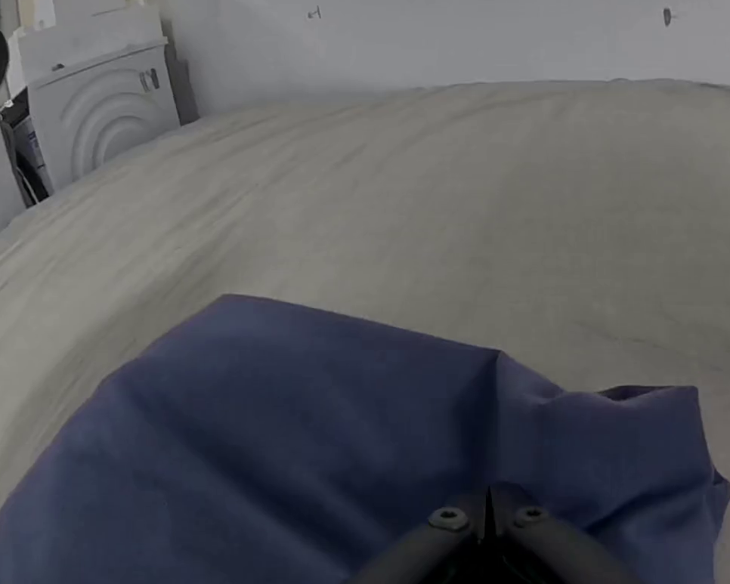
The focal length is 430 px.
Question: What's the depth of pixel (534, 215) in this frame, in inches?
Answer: About 10 inches.

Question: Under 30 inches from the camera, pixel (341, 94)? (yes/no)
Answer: No.

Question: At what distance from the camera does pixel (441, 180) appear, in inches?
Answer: About 14 inches.

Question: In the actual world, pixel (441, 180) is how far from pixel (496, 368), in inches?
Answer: About 9 inches.

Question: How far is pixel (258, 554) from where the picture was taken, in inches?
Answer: About 5 inches.

